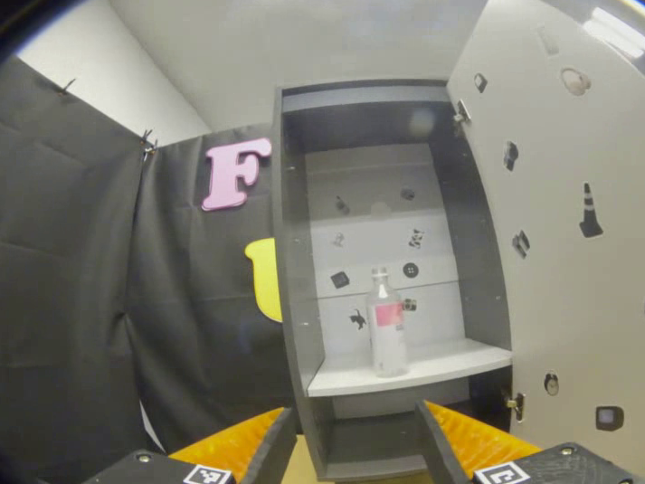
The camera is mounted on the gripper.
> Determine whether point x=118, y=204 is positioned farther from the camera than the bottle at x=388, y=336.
Yes
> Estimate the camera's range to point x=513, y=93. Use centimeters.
About 29.1 centimeters
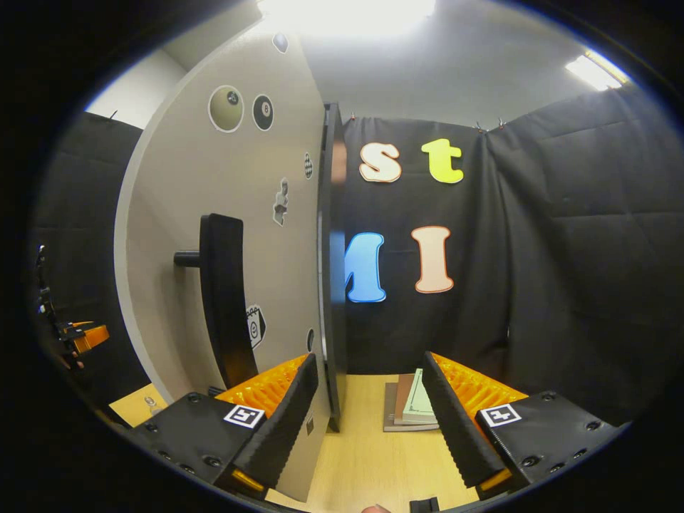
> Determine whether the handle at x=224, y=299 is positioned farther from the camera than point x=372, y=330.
No
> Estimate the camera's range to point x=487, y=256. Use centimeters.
About 78.1 centimeters
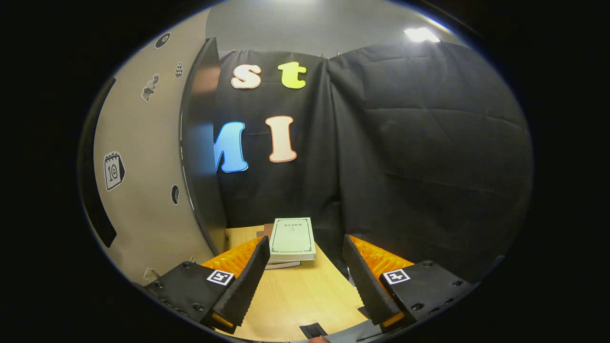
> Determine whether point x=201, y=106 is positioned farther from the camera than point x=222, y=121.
No
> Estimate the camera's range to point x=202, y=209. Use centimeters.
About 37.7 centimeters
